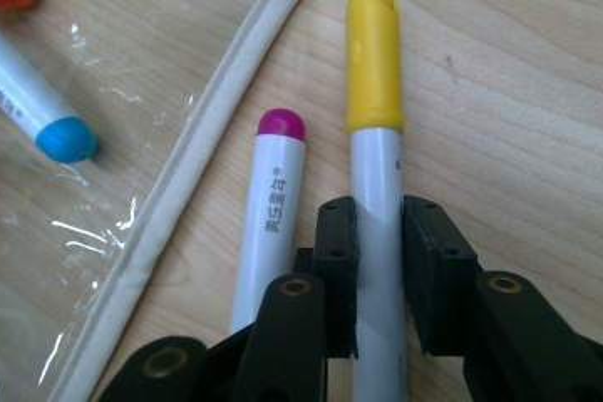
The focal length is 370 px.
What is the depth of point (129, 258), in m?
0.12
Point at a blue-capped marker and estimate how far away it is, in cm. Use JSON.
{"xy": [42, 109], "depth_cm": 10.9}
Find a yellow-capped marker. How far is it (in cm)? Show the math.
Position in the image: (374, 76)
Edges: (347, 66), (399, 66)
Size in pixels = 399 - 347 = 52 px
True size ≈ 1.3 cm
Depth = focal length * true size / size in pixels = 370 * 1.3 / 52 = 9.2 cm
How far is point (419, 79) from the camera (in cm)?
11.6
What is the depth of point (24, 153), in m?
0.13
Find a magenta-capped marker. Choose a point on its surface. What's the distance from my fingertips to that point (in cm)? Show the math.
Where the fingertips would meet: pixel (374, 222), depth ≈ 11.2 cm
Magenta-capped marker: pixel (277, 193), depth ≈ 10.3 cm
Forward = object depth - fingertip depth = 10.3 - 11.2 = -0.9 cm
Right of the fingertips ≈ -2.8 cm
Down from the fingertips ≈ -0.9 cm
Total distance = sqrt(forward^2 + right^2 + down^2) = sqrt((-0.9)^2 + (-2.8)^2 + (-0.9)^2) = 3.1 cm
